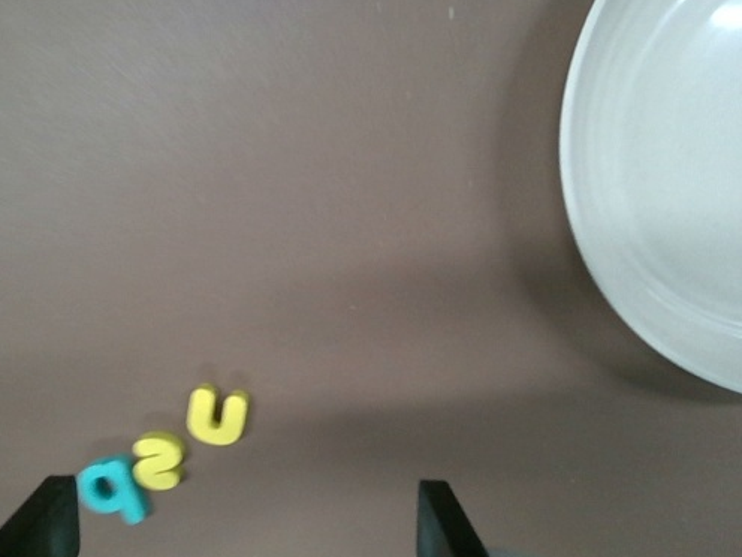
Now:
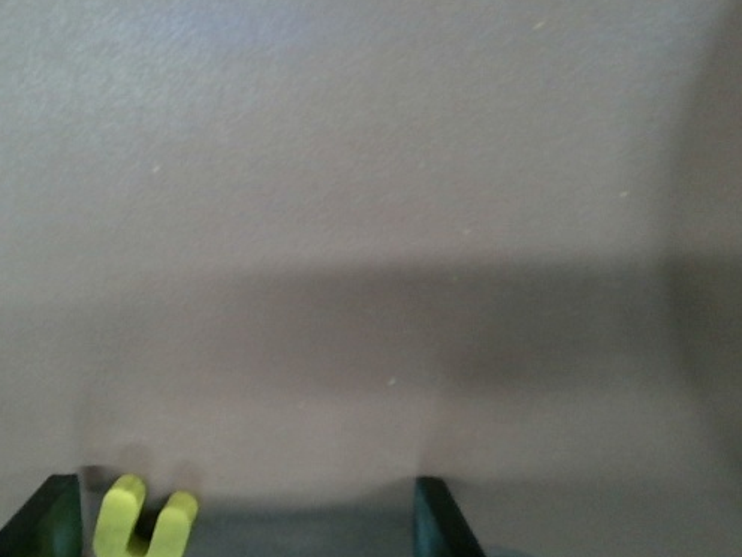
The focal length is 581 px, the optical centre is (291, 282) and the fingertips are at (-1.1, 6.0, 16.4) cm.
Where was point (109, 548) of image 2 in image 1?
[199, 424]
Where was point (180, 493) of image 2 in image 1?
[236, 390]
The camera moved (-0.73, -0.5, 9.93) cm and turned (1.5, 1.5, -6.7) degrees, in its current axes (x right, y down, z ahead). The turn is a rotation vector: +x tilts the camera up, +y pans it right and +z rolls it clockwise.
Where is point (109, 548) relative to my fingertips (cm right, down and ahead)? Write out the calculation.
Same point in image 1: (199, 424)
Lens distortion: small
Corrected for the turn = (199, 424) rotated by (-1.5, -1.5, 6.7) degrees = (166, 428)
Parallax in y = 428 - 548 = -120 px
Pixels from centre = 428 - 282 = 146 px
Depth = (focal length * move down - pixels from centre * move ahead) / parallax = (581 * (-0.5) - 146 * 9.93) / (-120) = (-290.5 - 1449.78) / (-120) = -1740.28 / (-120) = 14.5 cm
Right of the camera = (x - centre x) * depth / focal length = (109 - 291) * 14.5 / 581 = -4.5 cm
Down from the camera = (y - centre y) * depth / focal length = (548 - 282) * 14.5 / 581 = 6.6 cm
Offset = (right, down, depth) - fingertips = (-4.5, 6.6, 14.5) - (-1.1, 6.0, 16.4) = (-3.4, 0.6, -1.9) cm
Between the fingers? maybe
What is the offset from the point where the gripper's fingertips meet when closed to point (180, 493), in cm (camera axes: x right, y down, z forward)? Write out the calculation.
Same point in image 1: (236, 390)
Lens distortion: small
Corrected for the turn = (236, 390) rotated by (-1.5, -1.5, 6.7) degrees = (207, 398)
Parallax in y = 398 - 493 = -95 px
Pixels from centre = 398 - 282 = 116 px
Depth = (focal length * move down - pixels from centre * move ahead) / parallax = (581 * (-0.5) - 116 * 9.93) / (-95) = (-290.5 - 1151.88) / (-95) = -1442.38 / (-95) = 15.2 cm
Right of the camera = (x - centre x) * depth / focal length = (180 - 291) * 15.2 / 581 = -2.9 cm
Down from the camera = (y - centre y) * depth / focal length = (493 - 282) * 15.2 / 581 = 5.5 cm
Offset = (right, down, depth) - fingertips = (-2.9, 5.5, 15.2) - (-1.1, 6.0, 16.4) = (-1.8, -0.5, -1.2) cm
Between the fingers? yes
